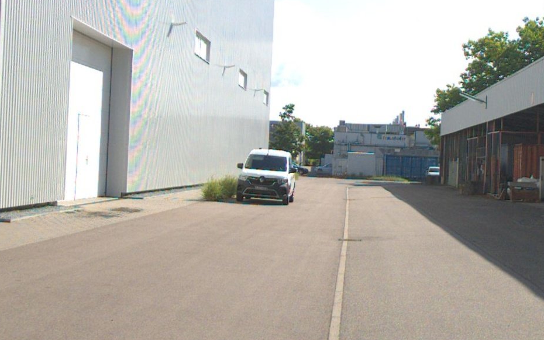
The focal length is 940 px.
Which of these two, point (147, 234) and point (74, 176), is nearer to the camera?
point (147, 234)

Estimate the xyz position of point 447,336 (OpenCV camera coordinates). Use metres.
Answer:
(1.58, 1.44, 8.46)

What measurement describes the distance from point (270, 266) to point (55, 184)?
1000 cm

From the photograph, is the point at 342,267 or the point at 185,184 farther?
the point at 185,184

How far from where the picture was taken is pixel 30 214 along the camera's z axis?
65.3ft

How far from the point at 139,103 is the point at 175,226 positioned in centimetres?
1118

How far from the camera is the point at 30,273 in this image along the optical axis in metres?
11.4

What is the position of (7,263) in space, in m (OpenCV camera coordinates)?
(-3.26, 1.11, 12.02)

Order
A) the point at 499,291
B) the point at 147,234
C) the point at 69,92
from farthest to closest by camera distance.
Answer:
the point at 69,92 > the point at 147,234 > the point at 499,291

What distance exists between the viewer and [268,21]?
73.7m

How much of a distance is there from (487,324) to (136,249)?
7225mm

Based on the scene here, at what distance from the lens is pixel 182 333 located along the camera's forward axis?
8.19 m

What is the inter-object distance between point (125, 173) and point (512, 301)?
2049cm

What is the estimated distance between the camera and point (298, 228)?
22080 mm

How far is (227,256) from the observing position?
1492 cm

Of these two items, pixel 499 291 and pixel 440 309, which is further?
pixel 499 291

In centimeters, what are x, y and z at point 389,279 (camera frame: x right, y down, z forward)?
(159, 141, 1265)

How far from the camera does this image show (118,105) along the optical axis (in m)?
29.7

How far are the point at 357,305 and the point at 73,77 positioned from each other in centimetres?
1724

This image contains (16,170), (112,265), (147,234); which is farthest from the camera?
(16,170)

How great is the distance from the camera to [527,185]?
4093 centimetres

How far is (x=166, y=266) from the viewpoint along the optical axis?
12.9 meters

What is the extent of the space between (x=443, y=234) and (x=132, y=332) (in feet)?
45.2
